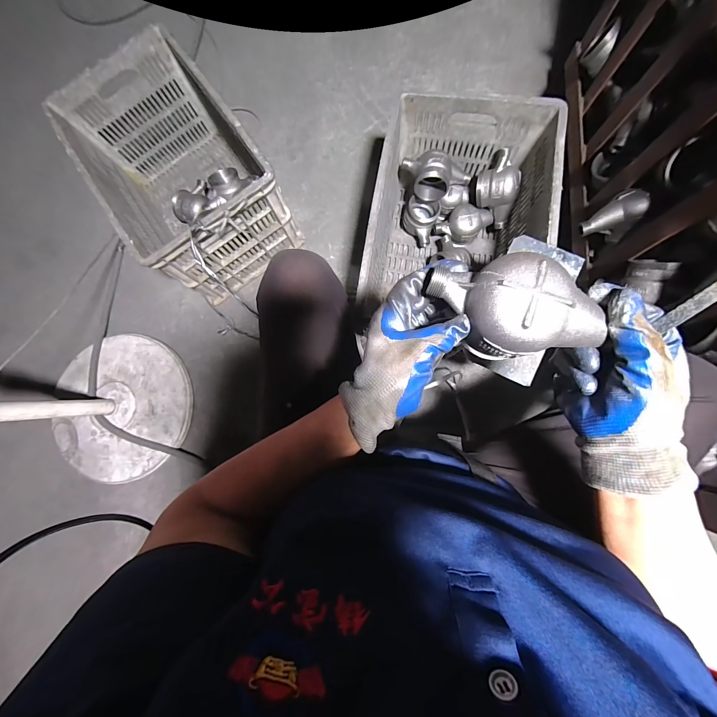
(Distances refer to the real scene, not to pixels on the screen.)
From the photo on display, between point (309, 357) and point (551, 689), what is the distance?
1.044 ft

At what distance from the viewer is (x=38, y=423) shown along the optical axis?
2.625ft

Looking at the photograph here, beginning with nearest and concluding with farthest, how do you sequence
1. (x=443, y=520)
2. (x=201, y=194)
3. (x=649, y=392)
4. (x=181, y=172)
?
1. (x=443, y=520)
2. (x=649, y=392)
3. (x=201, y=194)
4. (x=181, y=172)

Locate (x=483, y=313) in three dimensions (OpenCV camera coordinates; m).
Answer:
(0.096, -0.035, 0.238)

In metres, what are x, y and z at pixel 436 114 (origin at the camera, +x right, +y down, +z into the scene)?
(0.156, -0.485, 0.615)

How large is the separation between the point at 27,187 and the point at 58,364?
1.800 ft

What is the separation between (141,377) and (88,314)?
0.272m

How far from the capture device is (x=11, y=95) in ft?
3.965

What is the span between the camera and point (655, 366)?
0.216m

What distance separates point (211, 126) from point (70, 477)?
102.8 centimetres

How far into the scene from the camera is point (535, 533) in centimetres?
21.2

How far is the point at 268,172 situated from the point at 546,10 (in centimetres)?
97.0

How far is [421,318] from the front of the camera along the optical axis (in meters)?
0.304

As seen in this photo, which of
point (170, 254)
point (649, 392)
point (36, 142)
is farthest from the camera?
point (36, 142)

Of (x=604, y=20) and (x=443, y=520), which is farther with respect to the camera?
(x=604, y=20)

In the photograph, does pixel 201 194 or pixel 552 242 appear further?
pixel 201 194

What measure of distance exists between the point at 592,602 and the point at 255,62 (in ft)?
4.314

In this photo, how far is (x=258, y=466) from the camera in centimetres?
26.6

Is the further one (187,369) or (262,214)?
(187,369)

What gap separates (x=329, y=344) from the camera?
0.390 meters

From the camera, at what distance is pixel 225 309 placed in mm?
839

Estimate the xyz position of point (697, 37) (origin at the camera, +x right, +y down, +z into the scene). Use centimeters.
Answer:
(47.5, -44.9, 43.3)

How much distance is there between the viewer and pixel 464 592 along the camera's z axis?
164 millimetres
